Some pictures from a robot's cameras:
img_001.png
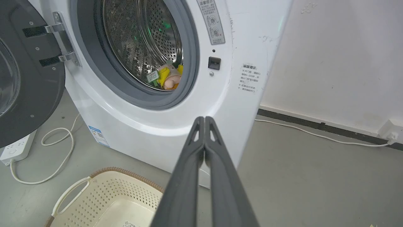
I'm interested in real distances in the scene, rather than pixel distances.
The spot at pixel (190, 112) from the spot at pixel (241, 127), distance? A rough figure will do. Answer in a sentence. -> distance from the spot at pixel (190, 112) to the spot at pixel (241, 127) is roughly 13 centimetres
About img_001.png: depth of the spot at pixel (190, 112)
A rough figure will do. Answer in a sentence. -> In camera coordinates, the spot at pixel (190, 112) has a depth of 38 centimetres.
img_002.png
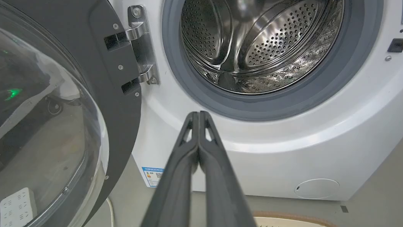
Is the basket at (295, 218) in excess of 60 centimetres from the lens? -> No.
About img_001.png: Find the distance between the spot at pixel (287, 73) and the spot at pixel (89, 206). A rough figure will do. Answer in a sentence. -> The estimated distance from the spot at pixel (89, 206) to the spot at pixel (287, 73) is 93 centimetres.
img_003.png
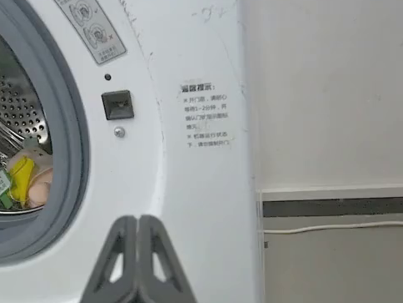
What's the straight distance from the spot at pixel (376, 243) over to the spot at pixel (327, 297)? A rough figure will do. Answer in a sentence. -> The Euclidean distance from the spot at pixel (376, 243) to the spot at pixel (327, 297) measures 18 centimetres.
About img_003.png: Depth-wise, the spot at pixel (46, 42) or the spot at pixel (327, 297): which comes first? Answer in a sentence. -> Of the two, the spot at pixel (46, 42) and the spot at pixel (327, 297), the one nearest the camera is the spot at pixel (46, 42).
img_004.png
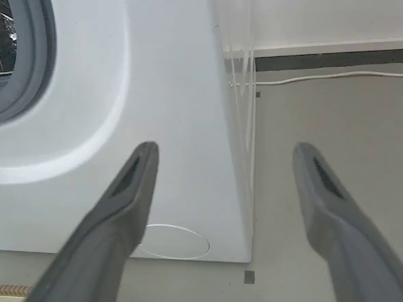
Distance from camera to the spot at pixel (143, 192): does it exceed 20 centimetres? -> No.
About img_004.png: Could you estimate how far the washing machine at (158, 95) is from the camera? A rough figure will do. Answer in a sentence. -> The camera is separated from the washing machine at (158, 95) by 28 centimetres.
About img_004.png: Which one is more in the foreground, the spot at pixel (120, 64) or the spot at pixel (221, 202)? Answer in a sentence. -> Between the spot at pixel (120, 64) and the spot at pixel (221, 202), the one more in the foreground is the spot at pixel (120, 64).
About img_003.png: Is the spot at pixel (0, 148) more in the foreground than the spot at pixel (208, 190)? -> No.
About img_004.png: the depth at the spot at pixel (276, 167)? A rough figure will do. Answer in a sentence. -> From the lens, the spot at pixel (276, 167) is about 67 centimetres away.
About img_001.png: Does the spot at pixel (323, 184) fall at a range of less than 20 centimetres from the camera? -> No.
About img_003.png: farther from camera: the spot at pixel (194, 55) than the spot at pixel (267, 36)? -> No.
